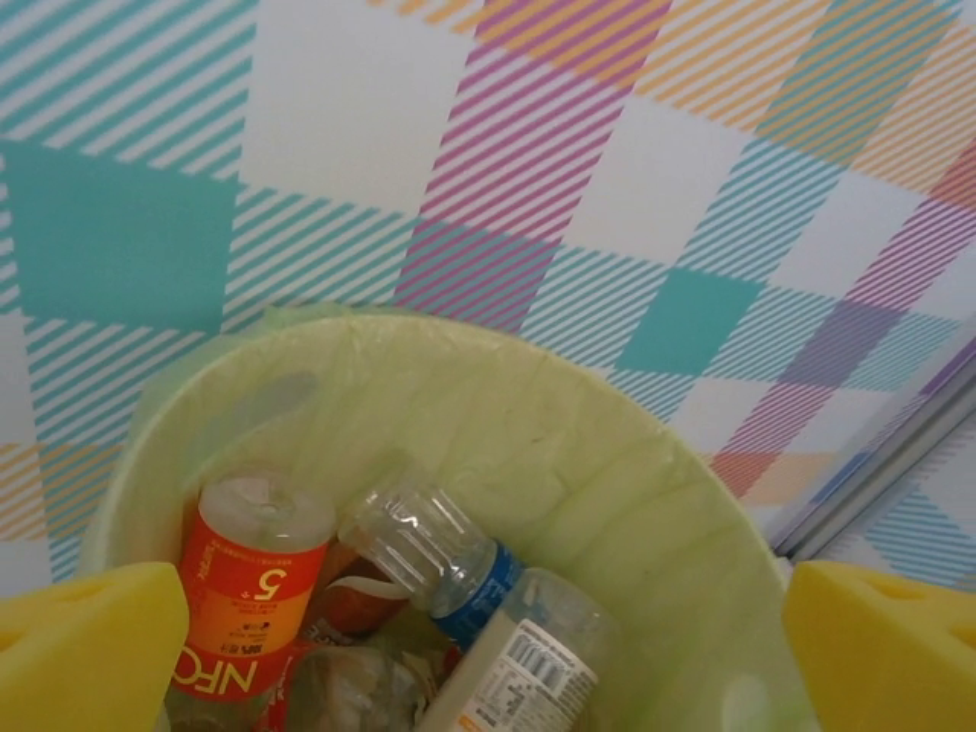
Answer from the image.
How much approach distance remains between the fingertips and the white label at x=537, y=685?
4.2 in ahead.
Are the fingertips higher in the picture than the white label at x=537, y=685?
Yes.
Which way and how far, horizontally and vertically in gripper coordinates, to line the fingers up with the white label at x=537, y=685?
Go 1.0 in to the right and 6.6 in down.
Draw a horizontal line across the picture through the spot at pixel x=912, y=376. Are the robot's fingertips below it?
Yes.
